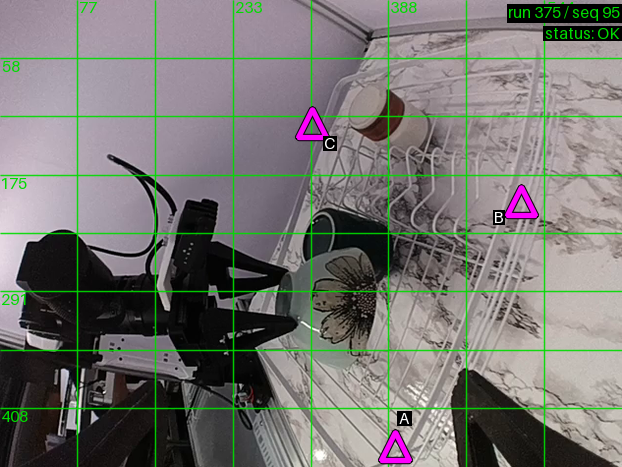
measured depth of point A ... 34.5 centimeters
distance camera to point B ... 30.2 centimeters
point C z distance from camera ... 72.9 centimeters
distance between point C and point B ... 52.2 centimeters
